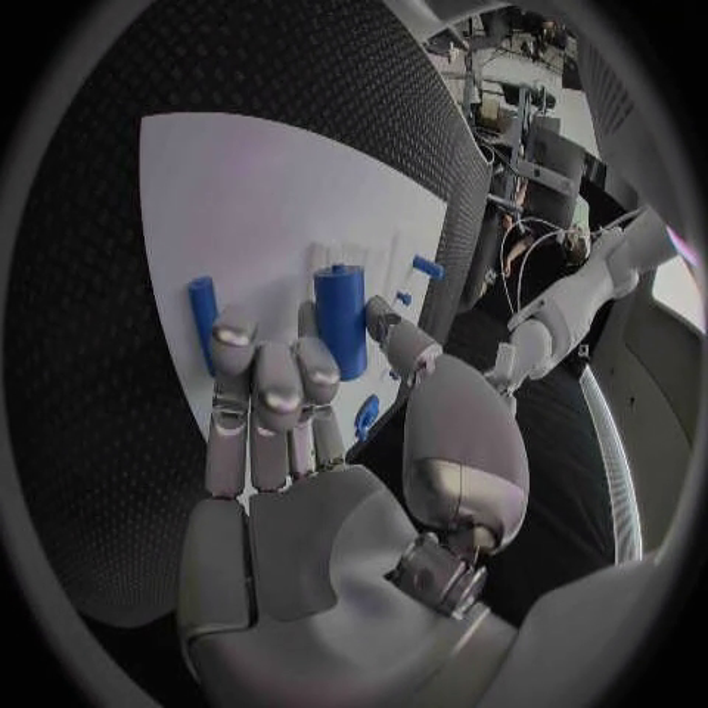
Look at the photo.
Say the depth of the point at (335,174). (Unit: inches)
I'd estimate 5.0 in.
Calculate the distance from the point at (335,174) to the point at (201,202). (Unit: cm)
About 9.6 cm, straight-line.
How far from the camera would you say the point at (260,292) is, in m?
Depth: 0.126 m.
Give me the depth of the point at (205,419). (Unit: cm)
Its depth is about 12.7 cm.
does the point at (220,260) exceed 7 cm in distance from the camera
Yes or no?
yes
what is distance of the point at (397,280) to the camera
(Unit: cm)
It's 24.3 cm away.
